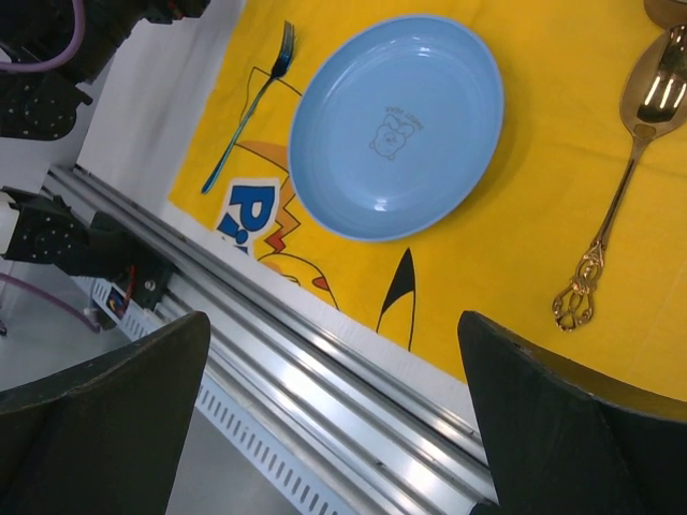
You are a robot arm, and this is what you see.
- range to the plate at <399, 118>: 373 millimetres
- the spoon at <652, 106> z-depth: 264 millimetres
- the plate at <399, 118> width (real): 197 millimetres
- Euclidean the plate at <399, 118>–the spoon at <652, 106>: 185 millimetres
